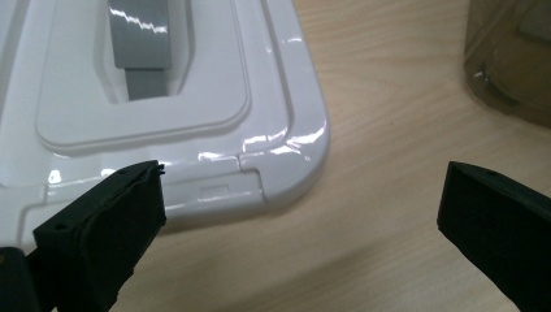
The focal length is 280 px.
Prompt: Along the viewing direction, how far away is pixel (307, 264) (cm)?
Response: 11.8 centimetres

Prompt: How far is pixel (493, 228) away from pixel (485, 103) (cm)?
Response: 12.3 centimetres

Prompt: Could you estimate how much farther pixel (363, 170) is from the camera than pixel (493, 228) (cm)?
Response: 6.9 centimetres

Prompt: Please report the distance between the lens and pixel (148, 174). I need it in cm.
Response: 7.7 centimetres

